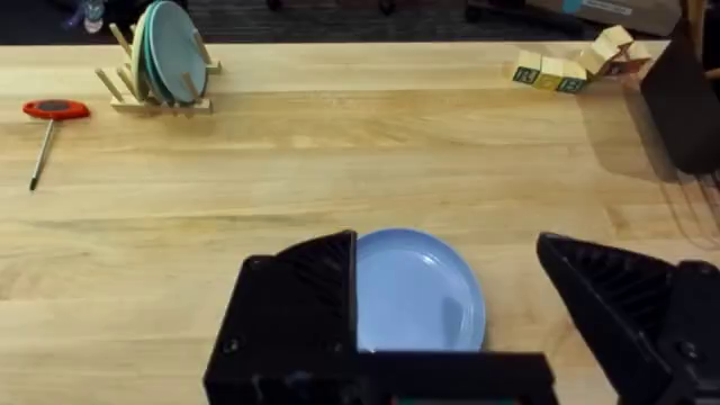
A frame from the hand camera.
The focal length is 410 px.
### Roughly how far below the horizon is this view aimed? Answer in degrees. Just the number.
66

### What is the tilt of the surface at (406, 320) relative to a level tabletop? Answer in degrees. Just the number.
1

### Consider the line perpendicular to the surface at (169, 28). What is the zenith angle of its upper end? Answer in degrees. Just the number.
79

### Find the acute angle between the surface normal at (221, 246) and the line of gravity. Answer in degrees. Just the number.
0

